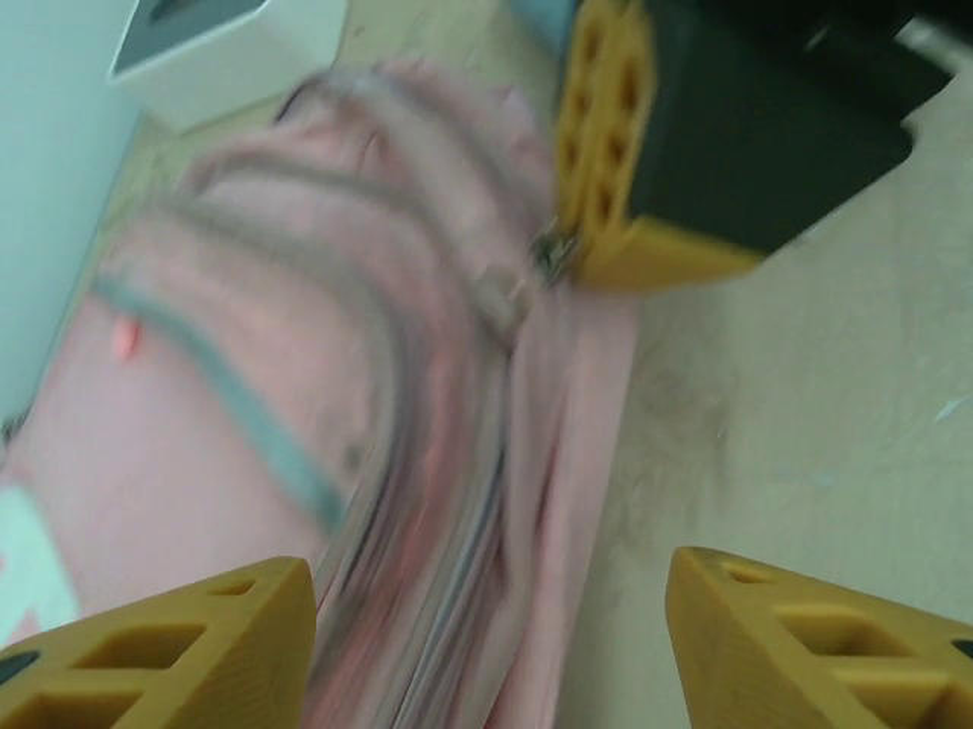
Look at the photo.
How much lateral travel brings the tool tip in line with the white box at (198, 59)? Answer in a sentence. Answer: To be in line with the white box at (198, 59), the fingertips should slide 200 mm left.
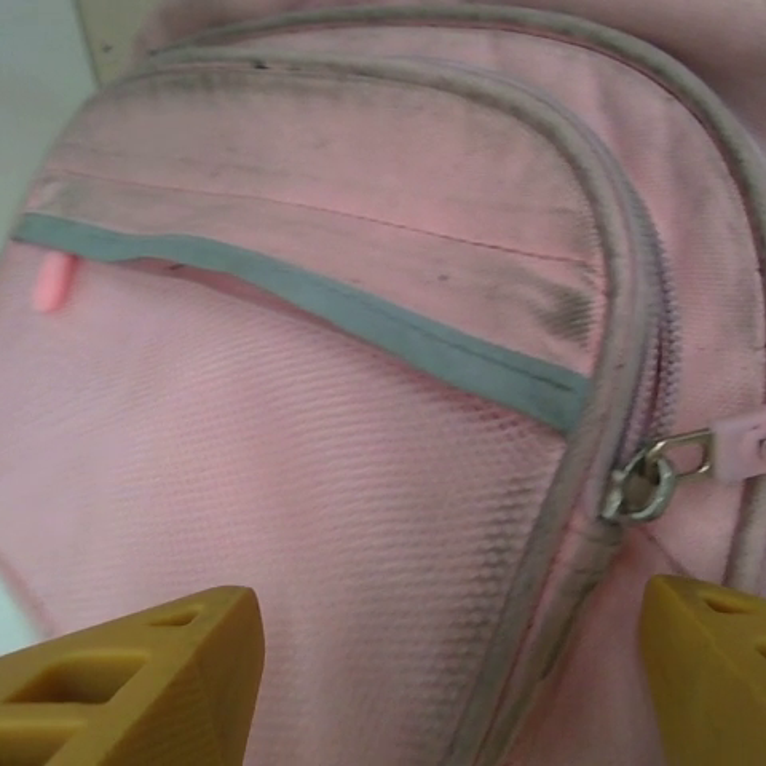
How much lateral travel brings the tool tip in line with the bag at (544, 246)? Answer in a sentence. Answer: To be in line with the bag at (544, 246), the fingertips should slide 17 mm right.
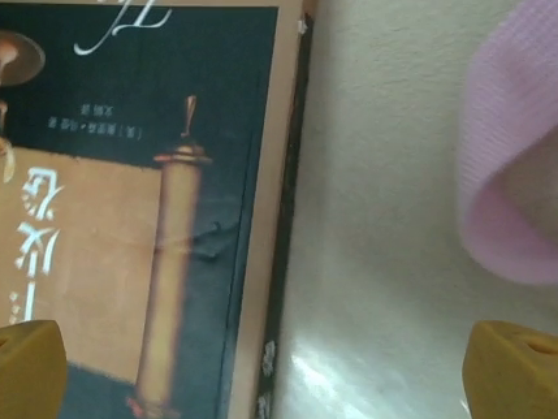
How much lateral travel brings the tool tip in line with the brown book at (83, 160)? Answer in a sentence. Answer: To be in line with the brown book at (83, 160), the fingertips should slide 52 mm left.
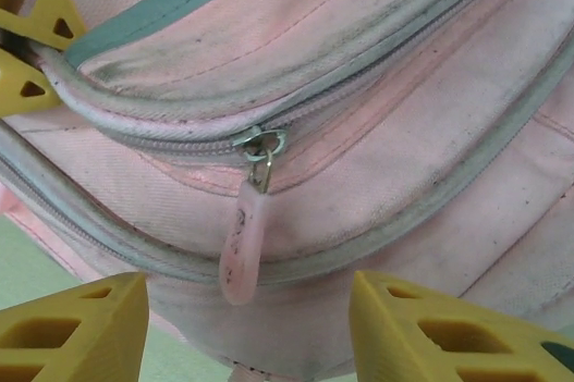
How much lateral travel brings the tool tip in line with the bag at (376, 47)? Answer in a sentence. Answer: To be in line with the bag at (376, 47), the fingertips should slide 32 mm right.
